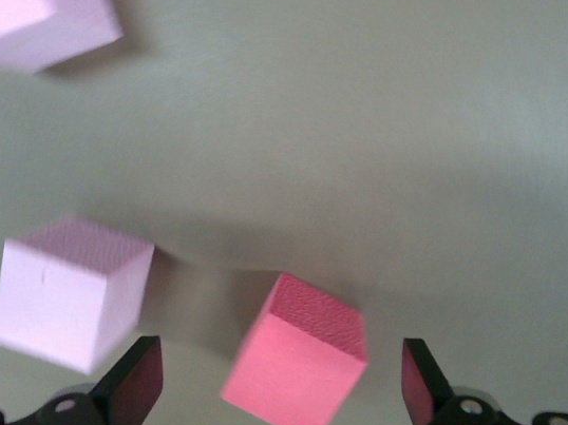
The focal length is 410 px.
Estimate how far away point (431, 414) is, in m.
0.12
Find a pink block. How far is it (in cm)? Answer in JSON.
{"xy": [67, 292], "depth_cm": 22.2}
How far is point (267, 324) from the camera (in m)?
0.21
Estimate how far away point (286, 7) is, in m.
0.24
